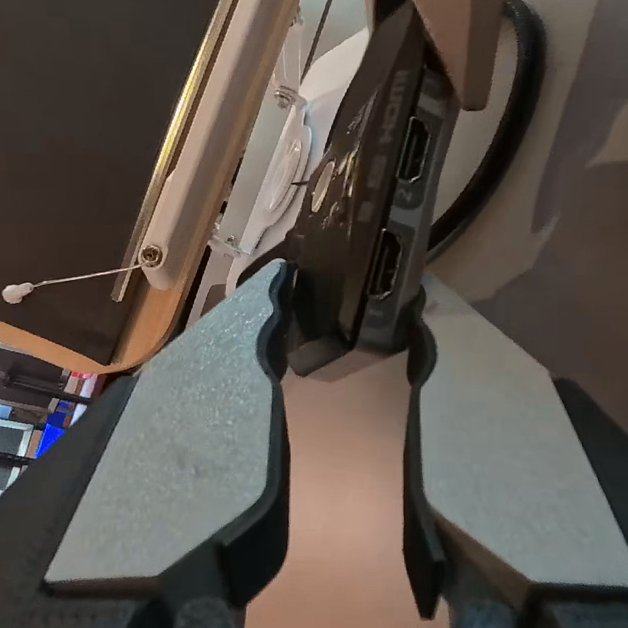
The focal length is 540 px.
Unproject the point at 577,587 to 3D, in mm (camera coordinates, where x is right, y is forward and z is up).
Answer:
(31, 61, -32)

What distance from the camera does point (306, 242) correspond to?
0.464 ft

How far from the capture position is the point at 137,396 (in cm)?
9.2

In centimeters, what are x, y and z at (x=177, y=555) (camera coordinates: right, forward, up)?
(-1.6, 6.7, -2.9)

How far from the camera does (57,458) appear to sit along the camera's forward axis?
0.266ft

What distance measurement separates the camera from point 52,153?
31.6 centimetres

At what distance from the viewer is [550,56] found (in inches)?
7.56

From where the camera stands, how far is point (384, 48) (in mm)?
133

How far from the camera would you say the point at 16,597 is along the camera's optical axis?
6.4 centimetres

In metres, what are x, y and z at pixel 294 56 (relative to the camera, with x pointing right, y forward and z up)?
(-0.011, 0.394, 0.184)

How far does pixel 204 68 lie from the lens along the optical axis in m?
0.30

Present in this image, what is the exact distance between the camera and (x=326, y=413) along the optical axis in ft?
0.85
